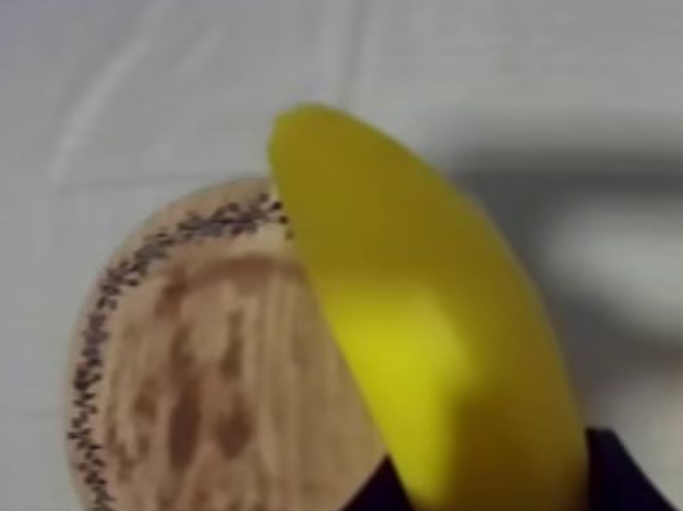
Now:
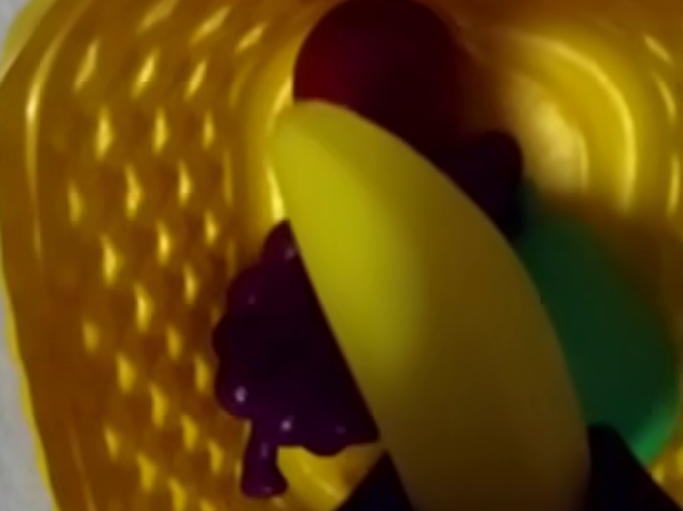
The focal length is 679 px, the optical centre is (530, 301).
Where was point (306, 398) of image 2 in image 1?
out of view
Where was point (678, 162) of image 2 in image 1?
out of view
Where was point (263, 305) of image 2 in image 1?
out of view
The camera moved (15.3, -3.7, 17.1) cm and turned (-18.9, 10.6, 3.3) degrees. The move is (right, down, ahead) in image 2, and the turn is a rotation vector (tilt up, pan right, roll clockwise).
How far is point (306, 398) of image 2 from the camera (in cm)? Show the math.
Match in image 1: out of view, so can't triangulate
Depth by eye ≈ 17.8 cm
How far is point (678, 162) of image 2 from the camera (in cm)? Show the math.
Match in image 1: out of view, so can't triangulate
Depth by eye ≈ 20.6 cm
